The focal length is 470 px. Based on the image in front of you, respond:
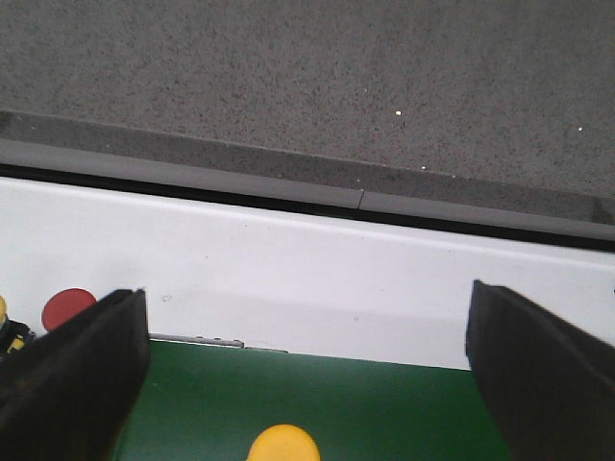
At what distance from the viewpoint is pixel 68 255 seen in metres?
0.455

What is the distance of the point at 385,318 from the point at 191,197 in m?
0.242

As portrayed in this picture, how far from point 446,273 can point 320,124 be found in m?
0.203

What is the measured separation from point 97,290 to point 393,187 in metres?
0.297

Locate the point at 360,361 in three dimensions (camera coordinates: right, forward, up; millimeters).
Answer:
(39, 354, -114)

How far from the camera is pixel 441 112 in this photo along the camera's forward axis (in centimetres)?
50.5

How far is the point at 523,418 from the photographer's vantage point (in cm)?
8.5

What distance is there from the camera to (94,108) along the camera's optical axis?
0.447 meters

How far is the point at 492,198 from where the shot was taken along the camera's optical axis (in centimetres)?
47.1

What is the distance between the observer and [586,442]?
6.9 cm

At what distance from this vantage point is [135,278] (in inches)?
17.69

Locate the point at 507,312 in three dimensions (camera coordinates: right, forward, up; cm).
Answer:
(3.9, 9.4, -2.0)

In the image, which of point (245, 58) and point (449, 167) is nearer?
point (449, 167)

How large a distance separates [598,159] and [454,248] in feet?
0.554

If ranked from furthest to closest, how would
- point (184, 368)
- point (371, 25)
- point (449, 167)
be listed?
1. point (371, 25)
2. point (449, 167)
3. point (184, 368)

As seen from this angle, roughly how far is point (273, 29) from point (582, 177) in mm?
373

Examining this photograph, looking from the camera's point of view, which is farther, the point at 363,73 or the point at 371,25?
the point at 371,25

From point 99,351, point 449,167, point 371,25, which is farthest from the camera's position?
point 371,25

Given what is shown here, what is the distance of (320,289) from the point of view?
46.5 centimetres

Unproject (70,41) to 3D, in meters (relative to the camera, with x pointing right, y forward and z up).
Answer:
(-0.251, 0.502, 0.177)

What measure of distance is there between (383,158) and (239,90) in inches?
6.51

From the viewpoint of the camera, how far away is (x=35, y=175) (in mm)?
508

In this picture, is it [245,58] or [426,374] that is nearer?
[426,374]
